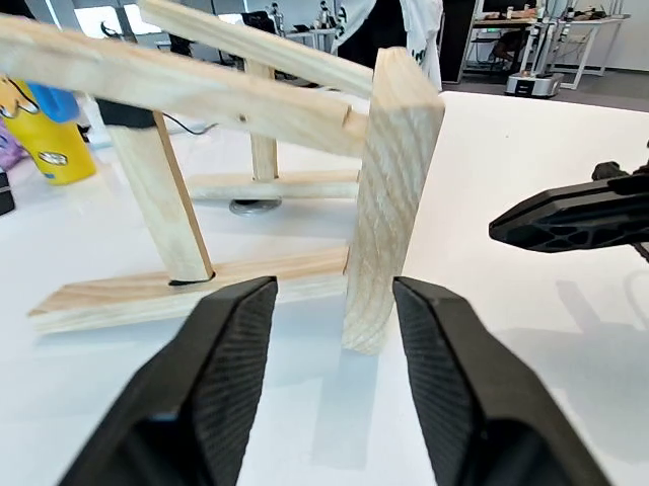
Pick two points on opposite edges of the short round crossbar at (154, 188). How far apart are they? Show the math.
Real span ≈ 2.8 cm
Edge pixels: (135, 196), (181, 177)
Apparent span = √((181 − 135)² + (196 − 177)²) = 50 px
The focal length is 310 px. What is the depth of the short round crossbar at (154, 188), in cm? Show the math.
Depth = focal length × real span / apparent span = 310 × 2.8 / 50 = 17.4 cm
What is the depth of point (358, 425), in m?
0.16
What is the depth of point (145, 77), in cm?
12.4
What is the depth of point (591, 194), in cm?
14.8
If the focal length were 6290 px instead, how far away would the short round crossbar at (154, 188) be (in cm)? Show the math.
Depth = focal length × real span / apparent span = 6290 × 2.8 / 50 = 352.2 cm
